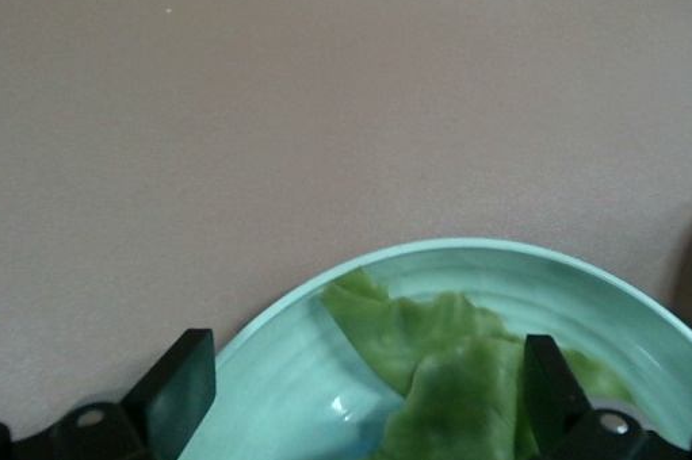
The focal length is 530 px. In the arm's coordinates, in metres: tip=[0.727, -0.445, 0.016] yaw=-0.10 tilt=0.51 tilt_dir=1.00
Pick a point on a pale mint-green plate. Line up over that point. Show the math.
Pale mint-green plate: at (301, 409)
Spot straight below the gripper: (370, 359)
Error right in the image ≈ -0.021 m
Error up in the image ≈ -0.014 m
Image right, in the arm's axes = (cos(yaw), sin(yaw)) = (cos(-0.10), sin(-0.10)) = (0.995, -0.100)
Image up, in the arm's axes = (-sin(yaw), cos(yaw)) = (0.100, 0.995)
Move = error right × image right + error up × image up = -0.021 × (0.995, -0.100) + (-0.014) × (0.100, 0.995) = (-0.022, -0.012) m
Target = tip + move = (0.727, -0.445) + (-0.022, -0.012) = (0.705, -0.457) m
Length of the move = √((-0.022)² + (-0.012)²) = 0.025 m
Lined up already (within 0.02 m)? 0.025 ≥ 0.02, so no
